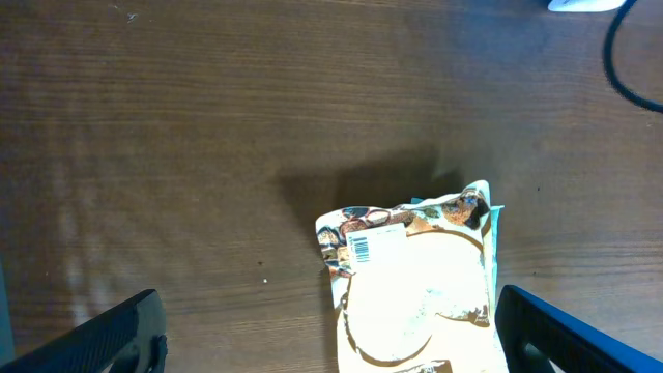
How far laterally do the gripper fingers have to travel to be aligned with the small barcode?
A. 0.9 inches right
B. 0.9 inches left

A.

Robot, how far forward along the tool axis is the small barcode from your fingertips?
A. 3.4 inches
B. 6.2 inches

B.

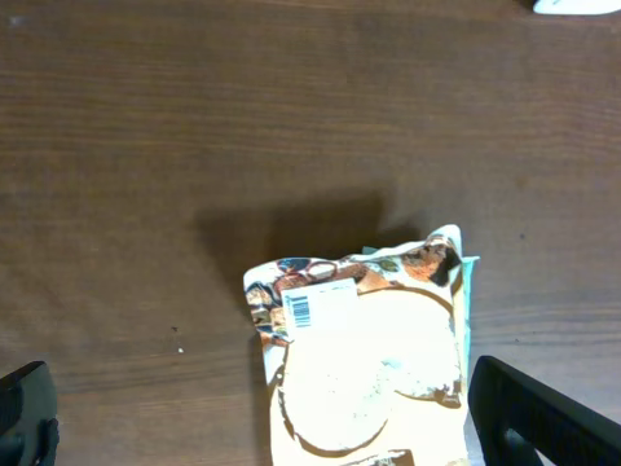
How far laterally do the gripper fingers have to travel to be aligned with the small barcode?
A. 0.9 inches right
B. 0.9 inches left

A.

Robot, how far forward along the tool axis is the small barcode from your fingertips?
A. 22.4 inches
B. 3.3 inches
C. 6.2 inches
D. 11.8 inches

C.

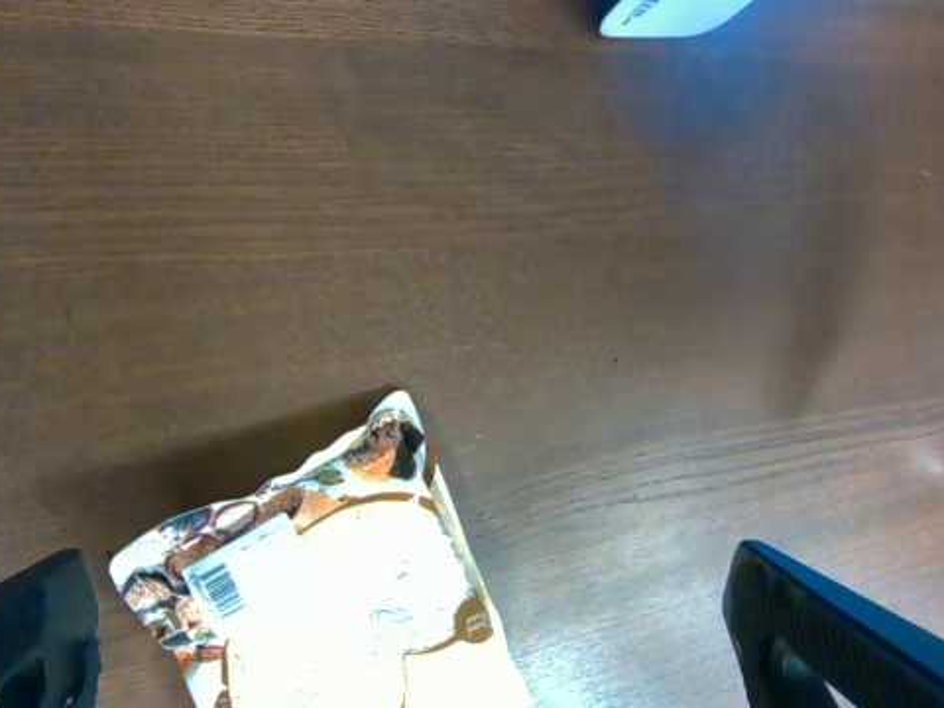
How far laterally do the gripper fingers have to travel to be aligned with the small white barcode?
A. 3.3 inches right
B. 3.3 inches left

B.

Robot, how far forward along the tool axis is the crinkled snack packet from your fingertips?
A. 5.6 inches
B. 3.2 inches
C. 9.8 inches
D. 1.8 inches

A.

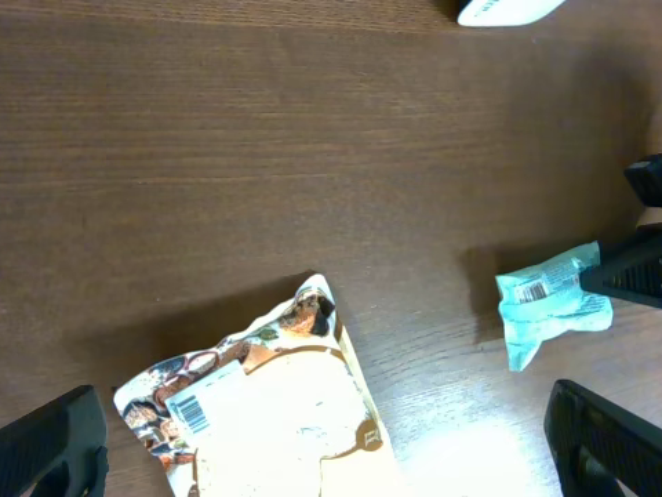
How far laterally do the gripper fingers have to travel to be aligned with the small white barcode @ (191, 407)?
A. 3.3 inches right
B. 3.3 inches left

B.

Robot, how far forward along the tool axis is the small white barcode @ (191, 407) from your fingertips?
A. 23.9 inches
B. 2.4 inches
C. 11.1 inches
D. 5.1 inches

D.

